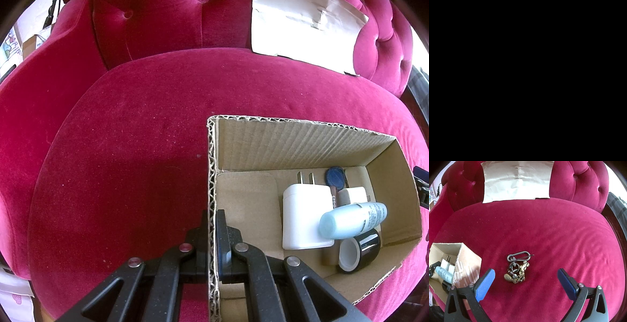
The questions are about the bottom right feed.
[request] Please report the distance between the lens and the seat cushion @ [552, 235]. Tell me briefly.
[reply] Roughly 0.165 m from the viewpoint.
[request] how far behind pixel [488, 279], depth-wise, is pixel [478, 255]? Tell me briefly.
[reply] Roughly 0.064 m.
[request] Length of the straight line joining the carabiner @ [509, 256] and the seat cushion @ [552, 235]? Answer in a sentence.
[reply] I'd say 0.106 m.
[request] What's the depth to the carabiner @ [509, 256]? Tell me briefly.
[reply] 0.145 m.
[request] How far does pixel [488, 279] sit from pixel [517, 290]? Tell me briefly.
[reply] Somewhere around 0.058 m.
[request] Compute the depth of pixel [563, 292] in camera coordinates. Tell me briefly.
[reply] 0.109 m or so.
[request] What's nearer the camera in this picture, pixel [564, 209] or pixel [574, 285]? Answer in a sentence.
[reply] Pixel [574, 285] is closer to the camera.
